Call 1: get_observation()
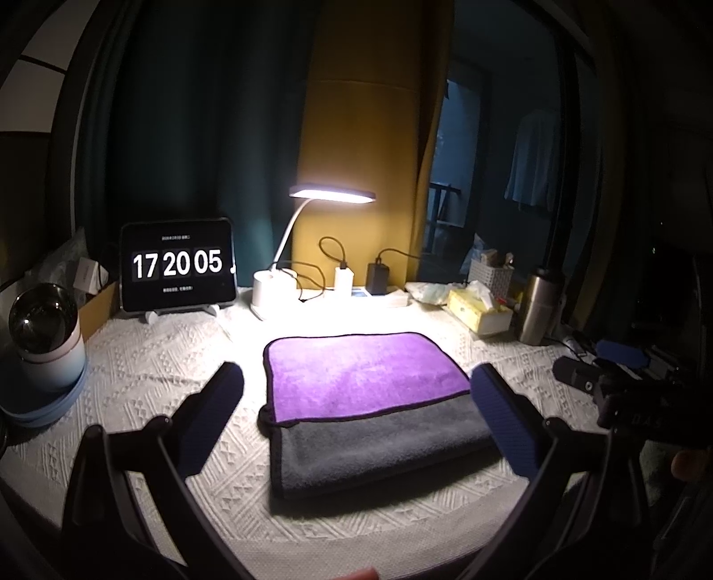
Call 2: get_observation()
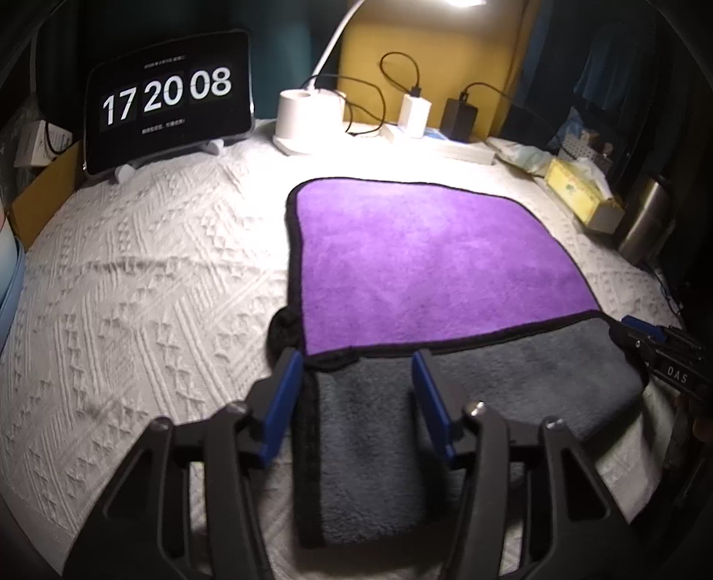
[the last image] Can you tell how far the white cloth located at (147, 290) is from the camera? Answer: about 15.0 centimeters
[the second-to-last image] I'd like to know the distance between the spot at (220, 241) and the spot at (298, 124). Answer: about 30.0 centimeters
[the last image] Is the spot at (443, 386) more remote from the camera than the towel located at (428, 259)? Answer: nope
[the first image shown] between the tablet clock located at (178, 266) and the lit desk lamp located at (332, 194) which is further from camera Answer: the tablet clock
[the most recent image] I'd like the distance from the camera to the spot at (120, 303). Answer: about 13.8 centimeters
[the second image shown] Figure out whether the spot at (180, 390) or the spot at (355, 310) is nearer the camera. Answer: the spot at (180, 390)
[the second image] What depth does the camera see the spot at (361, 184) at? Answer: about 26.7 centimeters
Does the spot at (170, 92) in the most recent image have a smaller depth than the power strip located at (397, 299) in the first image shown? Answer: yep
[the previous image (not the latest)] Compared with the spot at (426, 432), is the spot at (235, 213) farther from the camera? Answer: yep
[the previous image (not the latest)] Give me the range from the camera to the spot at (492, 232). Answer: about 212.1 centimeters
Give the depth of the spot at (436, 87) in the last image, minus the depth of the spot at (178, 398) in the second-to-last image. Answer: 6.7 centimeters
